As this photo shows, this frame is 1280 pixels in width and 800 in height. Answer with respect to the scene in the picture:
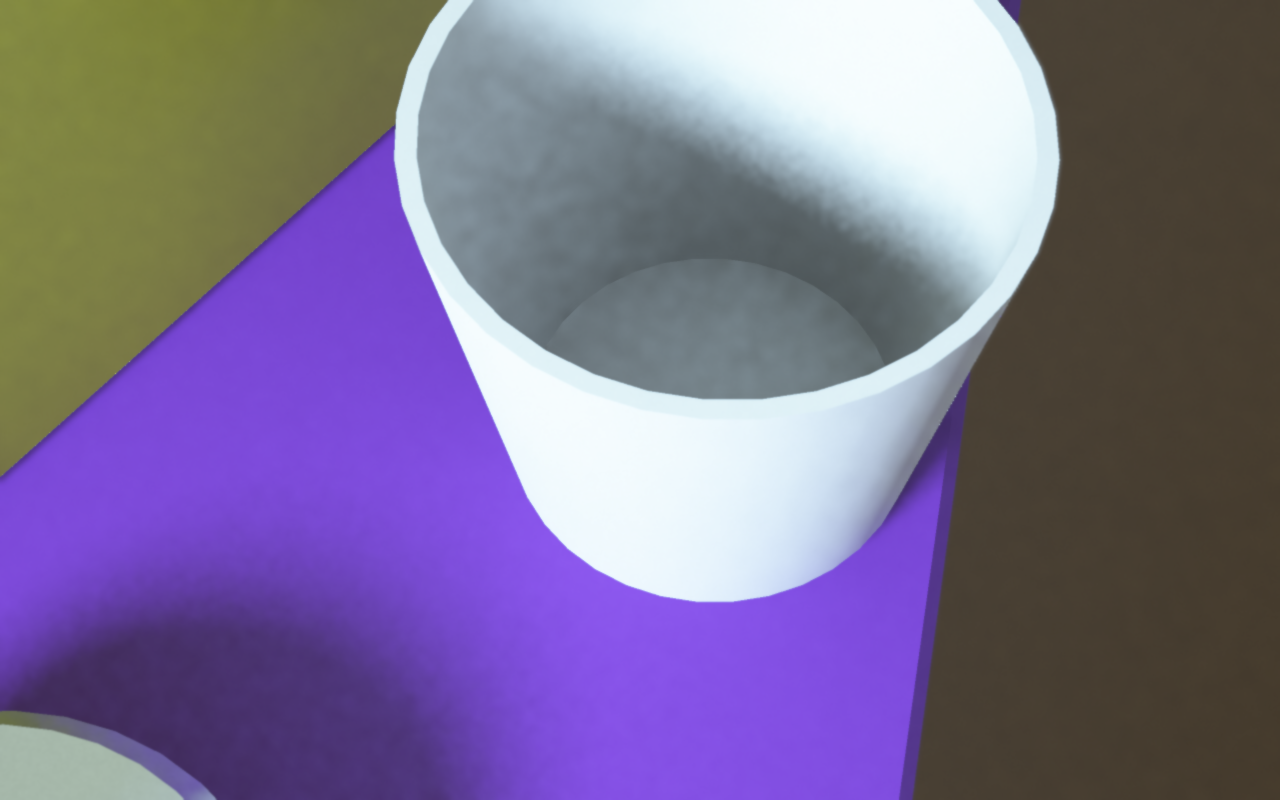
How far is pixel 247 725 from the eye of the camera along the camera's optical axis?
0.457m

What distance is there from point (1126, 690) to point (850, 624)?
1.040m

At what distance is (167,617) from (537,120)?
3.71 inches

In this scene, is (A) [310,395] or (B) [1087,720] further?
(B) [1087,720]

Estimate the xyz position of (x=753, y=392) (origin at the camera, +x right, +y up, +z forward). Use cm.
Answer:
(1.8, 0.1, 48.3)

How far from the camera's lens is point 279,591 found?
0.468 meters

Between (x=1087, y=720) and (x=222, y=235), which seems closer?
(x=222, y=235)

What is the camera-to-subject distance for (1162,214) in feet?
5.339

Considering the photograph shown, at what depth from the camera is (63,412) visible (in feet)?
1.575

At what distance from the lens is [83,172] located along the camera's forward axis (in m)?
0.444

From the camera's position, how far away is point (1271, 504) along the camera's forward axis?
153.5 centimetres

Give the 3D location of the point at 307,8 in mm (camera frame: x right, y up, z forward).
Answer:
(-51, 60, 467)

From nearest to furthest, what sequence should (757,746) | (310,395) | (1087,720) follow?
(757,746) → (310,395) → (1087,720)

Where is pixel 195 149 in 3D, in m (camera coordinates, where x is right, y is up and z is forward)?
(-0.068, 0.038, 0.465)

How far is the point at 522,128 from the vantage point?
1.495 feet

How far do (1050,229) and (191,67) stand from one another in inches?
47.47

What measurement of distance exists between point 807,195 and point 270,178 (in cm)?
8.6

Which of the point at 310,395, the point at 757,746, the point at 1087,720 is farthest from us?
the point at 1087,720

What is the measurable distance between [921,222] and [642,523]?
0.066 meters

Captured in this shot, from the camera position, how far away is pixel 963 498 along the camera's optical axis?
5.039ft

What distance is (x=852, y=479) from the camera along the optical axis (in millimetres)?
430

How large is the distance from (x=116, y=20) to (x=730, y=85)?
9.6cm
